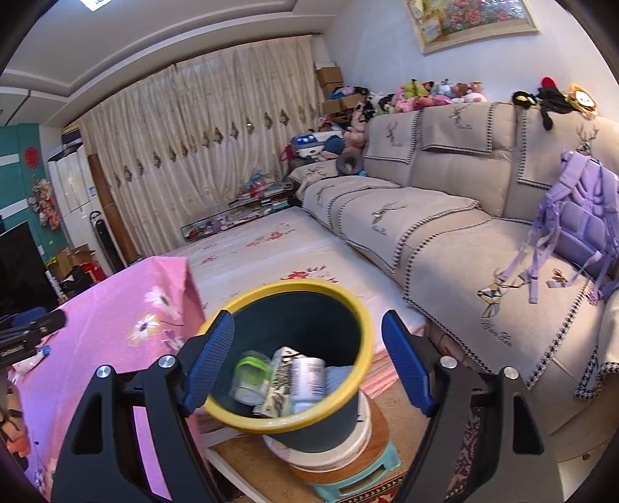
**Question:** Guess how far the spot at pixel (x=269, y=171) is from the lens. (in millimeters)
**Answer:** 2715mm

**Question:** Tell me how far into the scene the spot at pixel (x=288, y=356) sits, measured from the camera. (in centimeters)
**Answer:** 34.2cm

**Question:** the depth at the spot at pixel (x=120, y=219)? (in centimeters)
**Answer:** 219.6cm

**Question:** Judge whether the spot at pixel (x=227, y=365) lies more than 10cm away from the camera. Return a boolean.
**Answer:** true

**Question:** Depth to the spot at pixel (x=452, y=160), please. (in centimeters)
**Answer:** 106.4cm

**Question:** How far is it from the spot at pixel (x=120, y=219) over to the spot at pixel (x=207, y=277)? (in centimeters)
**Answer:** 180.7cm

